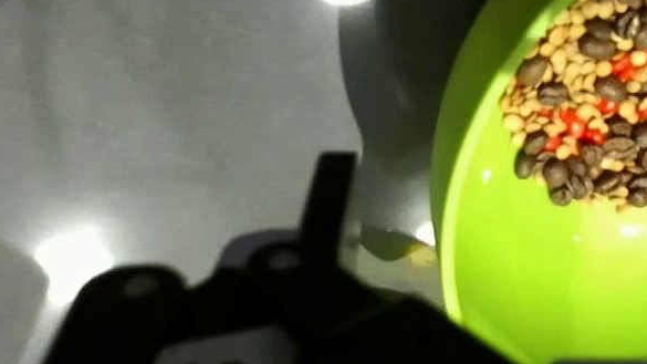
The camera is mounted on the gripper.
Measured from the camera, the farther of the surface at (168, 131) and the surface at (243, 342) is the surface at (168, 131).
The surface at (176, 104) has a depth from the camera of 28 cm.
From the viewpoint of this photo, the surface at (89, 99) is 27 cm away.
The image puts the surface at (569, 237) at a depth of 29 cm.
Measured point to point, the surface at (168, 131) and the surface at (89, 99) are 3 cm apart.
